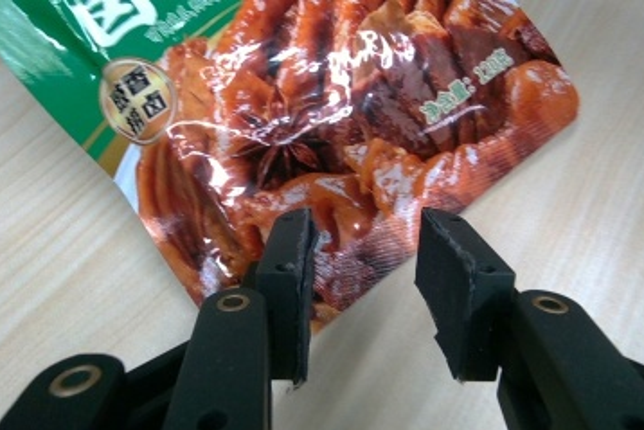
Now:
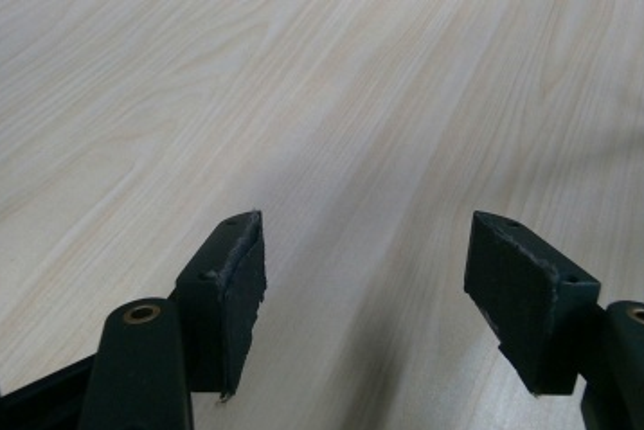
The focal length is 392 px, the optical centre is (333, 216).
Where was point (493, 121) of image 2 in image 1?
out of view
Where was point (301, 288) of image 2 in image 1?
out of view
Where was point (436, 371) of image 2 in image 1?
out of view
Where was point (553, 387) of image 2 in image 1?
on the gripper
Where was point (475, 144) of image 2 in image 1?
out of view
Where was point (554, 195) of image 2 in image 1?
out of view
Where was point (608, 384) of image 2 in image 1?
on the gripper
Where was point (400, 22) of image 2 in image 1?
[619, 74]
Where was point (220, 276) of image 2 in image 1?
on the gripper
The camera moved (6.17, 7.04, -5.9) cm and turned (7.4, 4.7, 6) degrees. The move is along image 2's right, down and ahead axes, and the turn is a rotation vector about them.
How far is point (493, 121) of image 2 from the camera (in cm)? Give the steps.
Match in image 1: out of view, so can't triangulate
Depth by eye ≈ 19.8 cm
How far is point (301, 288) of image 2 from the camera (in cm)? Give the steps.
Match in image 1: out of view, so can't triangulate
Depth by eye ≈ 15.1 cm
